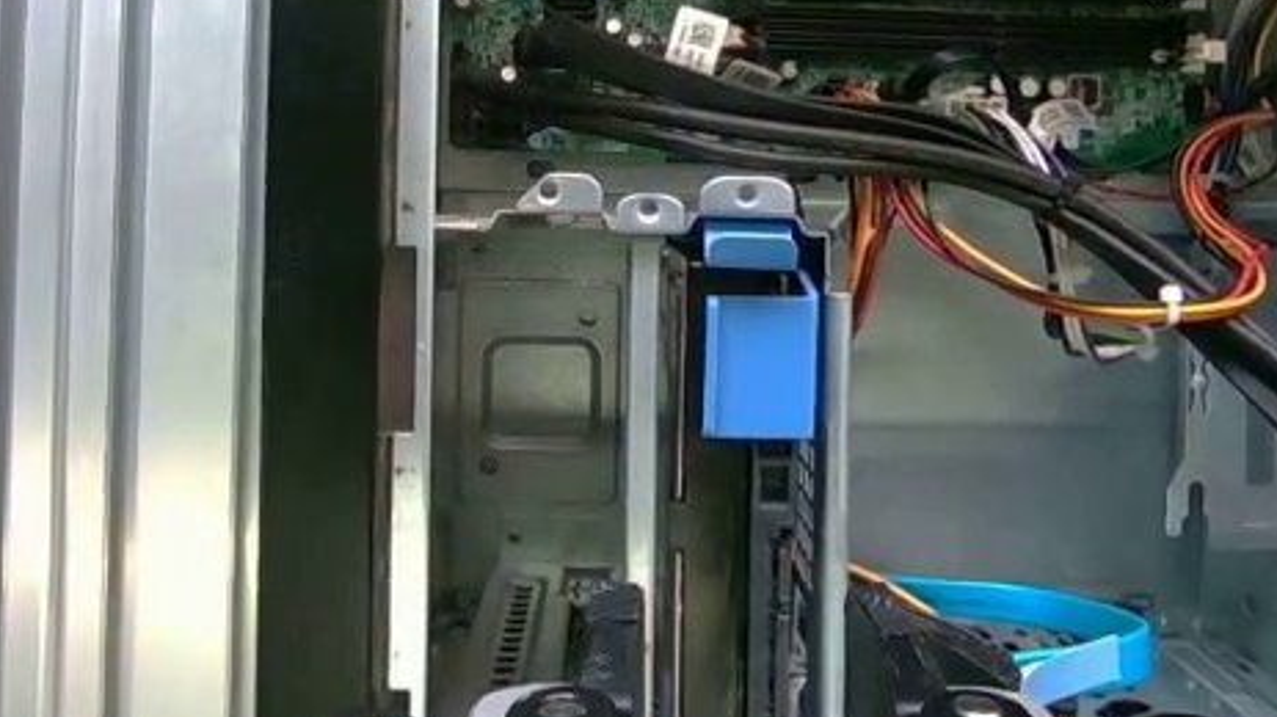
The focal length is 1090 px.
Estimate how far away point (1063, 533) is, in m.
0.36
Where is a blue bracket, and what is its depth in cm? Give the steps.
Pixel: (765, 337)
Opposite edges: (760, 221), (763, 439)
Apparent span = √((763 - 760)² + (439 - 221)²) = 218 px
Real span ≈ 4.0 cm
Depth = focal length · real span / apparent span = 1090 · 4.0 / 218 = 20.0 cm
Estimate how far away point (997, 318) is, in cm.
36.5
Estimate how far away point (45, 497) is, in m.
0.34
